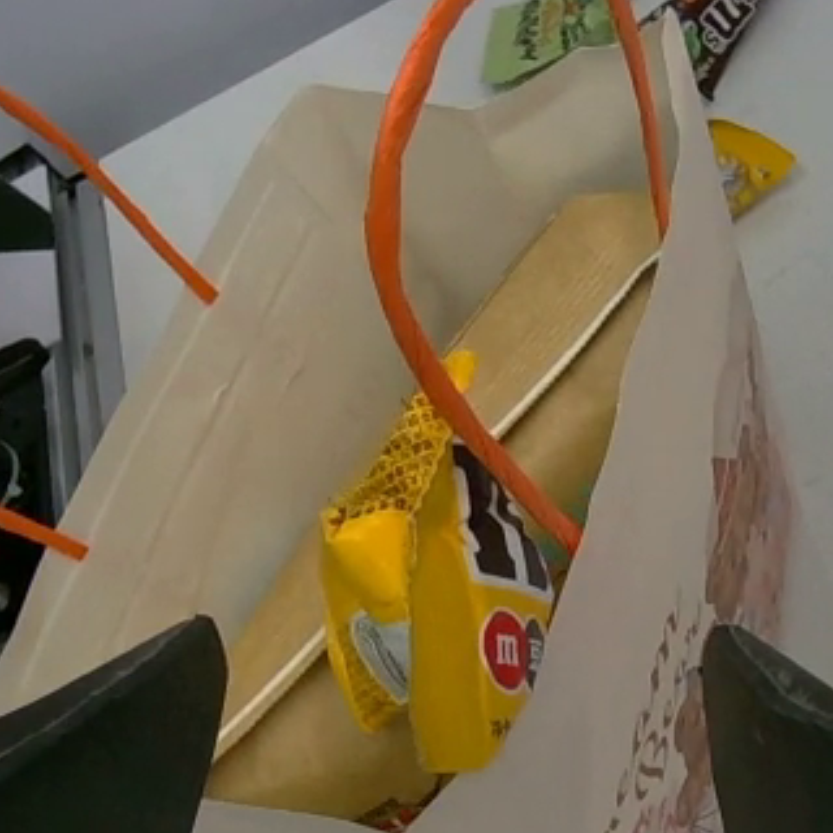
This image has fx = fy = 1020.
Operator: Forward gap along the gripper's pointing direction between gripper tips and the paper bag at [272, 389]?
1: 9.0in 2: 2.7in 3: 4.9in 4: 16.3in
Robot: 3
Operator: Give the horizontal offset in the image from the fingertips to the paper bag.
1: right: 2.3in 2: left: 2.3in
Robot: 2
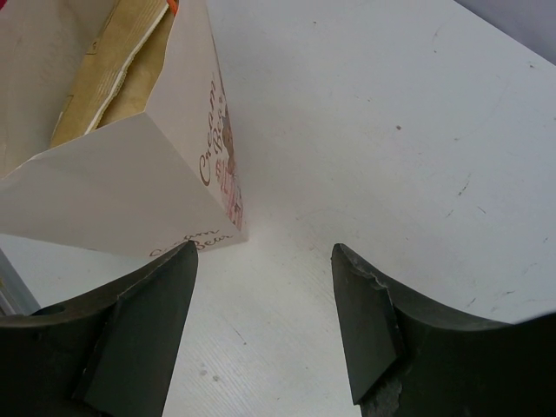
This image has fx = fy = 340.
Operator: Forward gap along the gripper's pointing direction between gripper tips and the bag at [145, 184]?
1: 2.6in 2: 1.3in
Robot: 1
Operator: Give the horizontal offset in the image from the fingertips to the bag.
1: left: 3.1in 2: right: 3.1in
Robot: 1
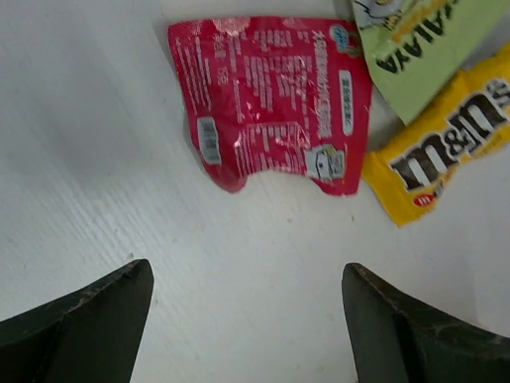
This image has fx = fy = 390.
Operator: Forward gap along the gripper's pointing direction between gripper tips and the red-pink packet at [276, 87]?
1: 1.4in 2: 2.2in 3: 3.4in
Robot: 3
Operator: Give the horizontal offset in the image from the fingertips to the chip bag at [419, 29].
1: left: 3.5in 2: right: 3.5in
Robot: 2
